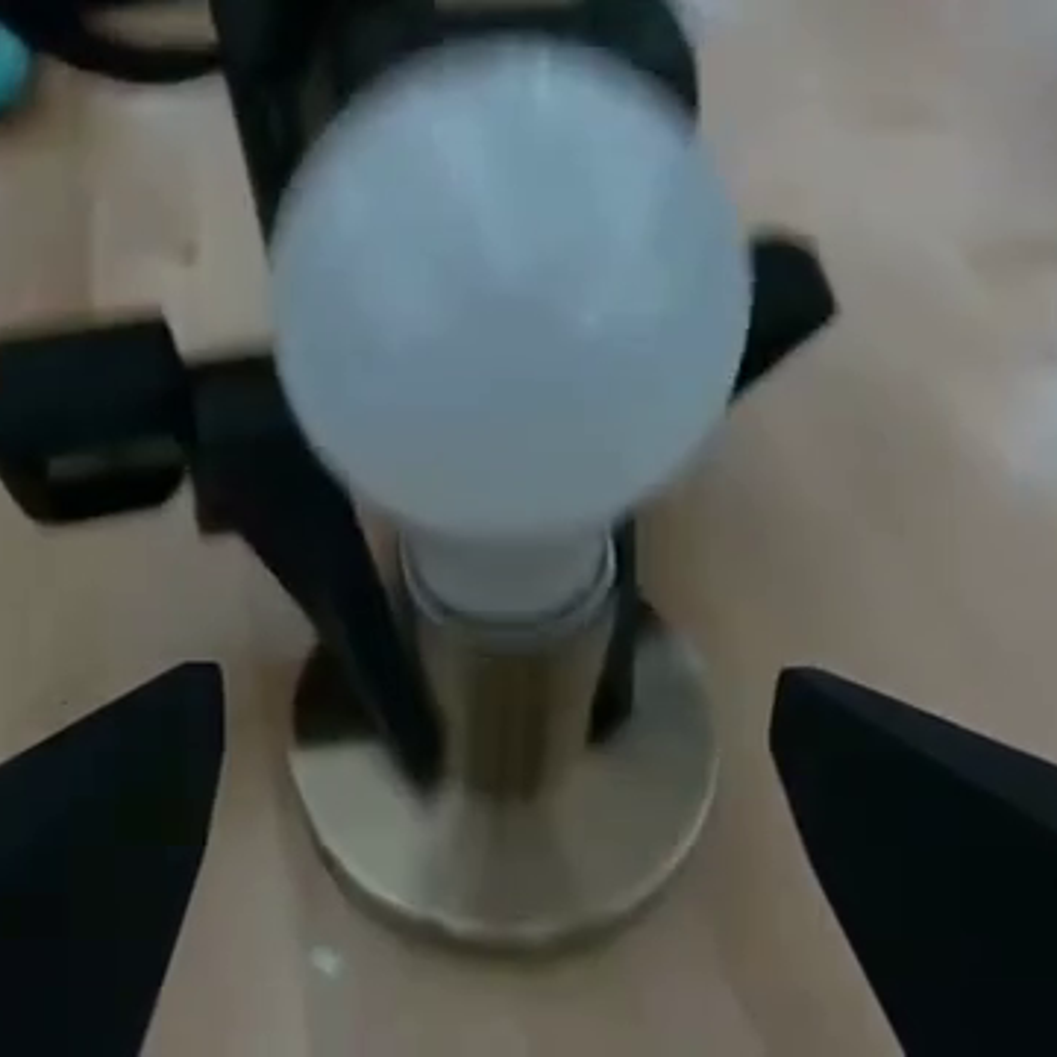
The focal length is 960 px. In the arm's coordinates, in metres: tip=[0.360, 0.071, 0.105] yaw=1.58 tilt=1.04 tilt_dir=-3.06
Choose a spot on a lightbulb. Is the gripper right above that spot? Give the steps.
Lightbulb: pixel (509, 259)
Where the gripper would land: (518, 968)
Offset right in the picture ≈ 0.004 m
Offset up in the picture ≈ 0.037 m
Picture right, in the arm's axes = (cos(yaw), sin(yaw)) = (cos(1.58), sin(1.58)) = (-0.009, 1.000)
Picture up, in the arm's axes = (-sin(yaw), cos(yaw)) = (-1.000, -0.009)
Move = offset right × picture right + offset up × picture up = 0.004 × (-0.009, 1.000) + 0.037 × (-1.000, -0.009) = (-0.037, 0.004) m
Goal = tip + move = (0.360, 0.071) + (-0.037, 0.004) = (0.323, 0.075) m
Distance to move = √((-0.037)² + 0.004²) = 0.037 m
Lined up (within 0.02 m)? 0.037 ≥ 0.02, so no
